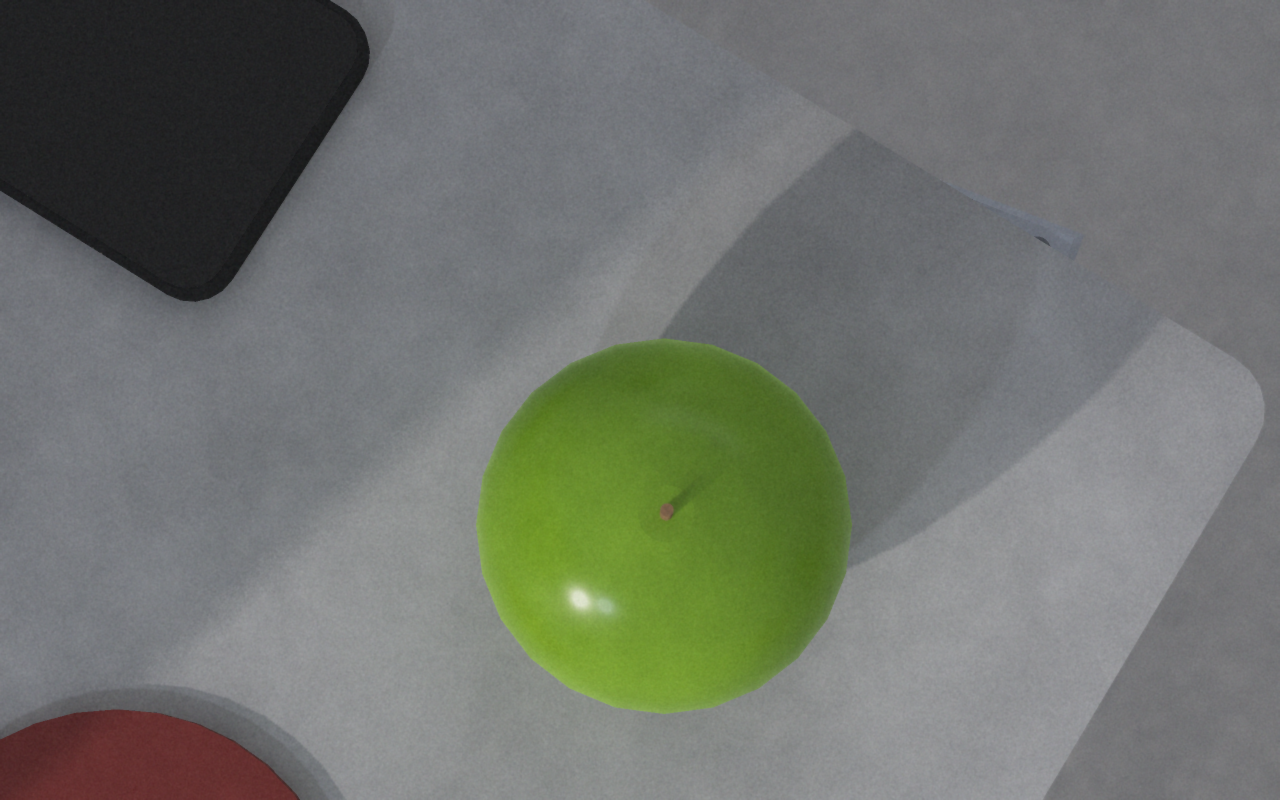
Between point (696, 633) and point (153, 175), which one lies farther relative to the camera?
point (153, 175)

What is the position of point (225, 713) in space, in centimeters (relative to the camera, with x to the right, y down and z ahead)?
(-8.9, 6.7, 57.9)

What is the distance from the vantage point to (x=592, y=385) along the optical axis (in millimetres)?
529

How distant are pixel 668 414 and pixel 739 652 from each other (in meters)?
0.05

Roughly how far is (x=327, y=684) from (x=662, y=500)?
0.347ft

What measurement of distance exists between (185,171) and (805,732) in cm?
18.1

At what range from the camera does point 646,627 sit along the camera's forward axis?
517 mm

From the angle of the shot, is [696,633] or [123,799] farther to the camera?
[123,799]

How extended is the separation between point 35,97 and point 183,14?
0.121ft

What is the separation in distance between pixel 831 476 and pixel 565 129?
0.11 m

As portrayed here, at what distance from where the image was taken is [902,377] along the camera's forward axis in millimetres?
588

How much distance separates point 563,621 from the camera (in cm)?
52.2

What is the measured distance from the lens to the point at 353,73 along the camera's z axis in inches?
23.13

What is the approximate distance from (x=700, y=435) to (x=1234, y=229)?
2.520 ft

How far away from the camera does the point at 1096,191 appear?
1.24 meters

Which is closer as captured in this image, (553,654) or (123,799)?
(553,654)

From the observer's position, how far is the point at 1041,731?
58.0cm

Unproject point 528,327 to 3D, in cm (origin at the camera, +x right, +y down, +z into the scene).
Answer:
(-2.4, -1.6, 58.9)

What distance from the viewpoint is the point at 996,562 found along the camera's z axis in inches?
22.98

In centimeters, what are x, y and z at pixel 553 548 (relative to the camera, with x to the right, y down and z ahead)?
(-1.7, 2.9, 51.9)

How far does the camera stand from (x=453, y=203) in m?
0.59
